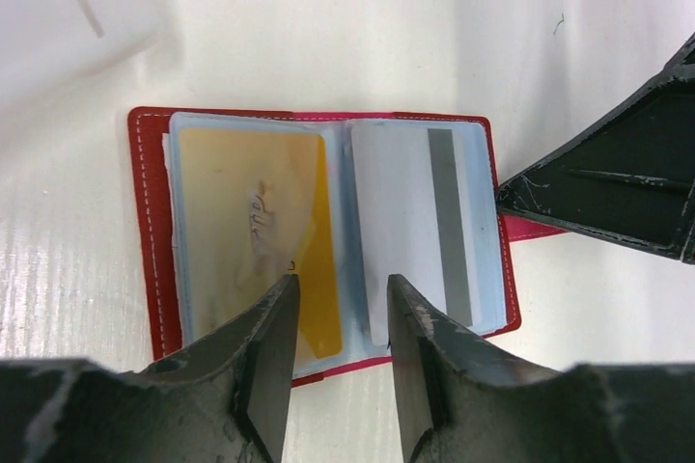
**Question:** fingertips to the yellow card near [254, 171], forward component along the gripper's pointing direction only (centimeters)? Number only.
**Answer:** 2.9

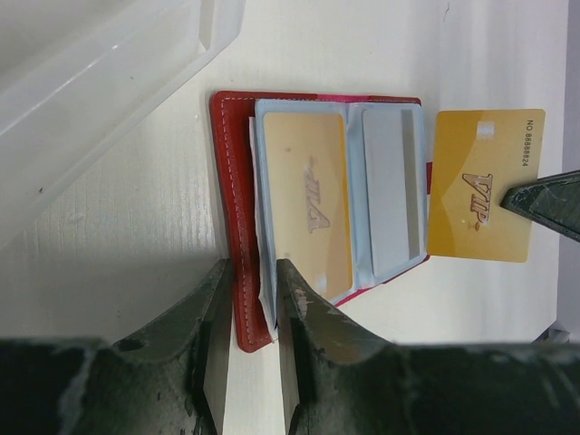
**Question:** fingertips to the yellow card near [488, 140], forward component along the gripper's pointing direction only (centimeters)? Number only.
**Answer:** 8.9

